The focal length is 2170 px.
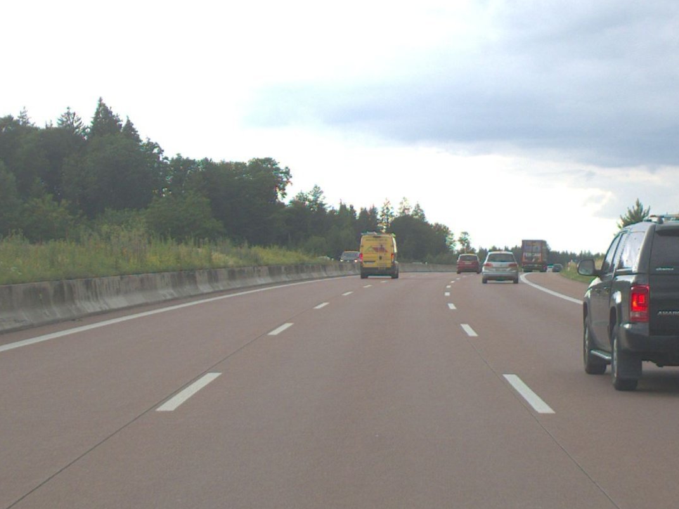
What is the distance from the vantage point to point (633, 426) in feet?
60.4

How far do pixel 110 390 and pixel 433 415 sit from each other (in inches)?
176

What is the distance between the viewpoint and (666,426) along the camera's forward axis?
1822 centimetres

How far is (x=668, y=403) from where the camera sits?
2106cm

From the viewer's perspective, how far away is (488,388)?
75.5ft

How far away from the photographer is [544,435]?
17.4m

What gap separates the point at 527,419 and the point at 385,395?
3.02 metres

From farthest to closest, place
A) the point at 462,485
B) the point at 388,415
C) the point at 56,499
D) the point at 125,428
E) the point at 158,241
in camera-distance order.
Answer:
the point at 158,241 > the point at 388,415 > the point at 125,428 > the point at 462,485 > the point at 56,499

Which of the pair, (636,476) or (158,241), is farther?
(158,241)

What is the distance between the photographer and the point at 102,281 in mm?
48267

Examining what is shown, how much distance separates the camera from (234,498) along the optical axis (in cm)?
1303

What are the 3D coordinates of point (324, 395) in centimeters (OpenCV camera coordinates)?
(-14, 140, 2172)

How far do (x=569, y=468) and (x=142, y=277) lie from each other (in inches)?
1595

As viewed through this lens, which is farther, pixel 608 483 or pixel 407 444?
pixel 407 444

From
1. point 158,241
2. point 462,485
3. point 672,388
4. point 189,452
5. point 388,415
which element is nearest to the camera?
point 462,485

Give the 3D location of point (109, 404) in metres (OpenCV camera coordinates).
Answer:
(-2.13, 1.38, 20.21)

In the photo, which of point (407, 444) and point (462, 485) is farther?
point (407, 444)

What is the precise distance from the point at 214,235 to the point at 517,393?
57216 millimetres

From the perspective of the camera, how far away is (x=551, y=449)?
1625cm

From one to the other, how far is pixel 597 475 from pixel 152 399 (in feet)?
25.2

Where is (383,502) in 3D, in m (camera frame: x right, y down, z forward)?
(0.26, 1.45, 12.82)

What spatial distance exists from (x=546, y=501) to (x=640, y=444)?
4.02 meters

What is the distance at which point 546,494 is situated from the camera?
13.3 m
